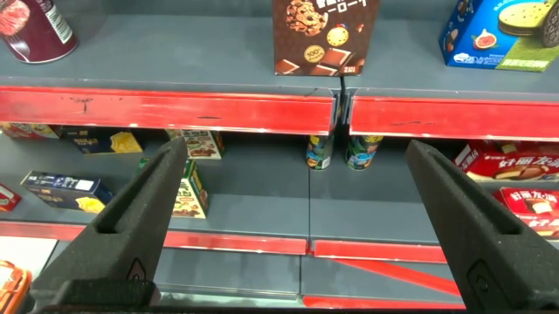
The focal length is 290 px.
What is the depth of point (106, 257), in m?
0.067
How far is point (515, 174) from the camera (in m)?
0.565
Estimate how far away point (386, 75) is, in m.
0.303
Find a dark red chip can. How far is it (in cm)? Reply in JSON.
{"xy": [37, 35], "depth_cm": 29.7}
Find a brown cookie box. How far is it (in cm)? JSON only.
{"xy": [333, 59], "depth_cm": 29.5}
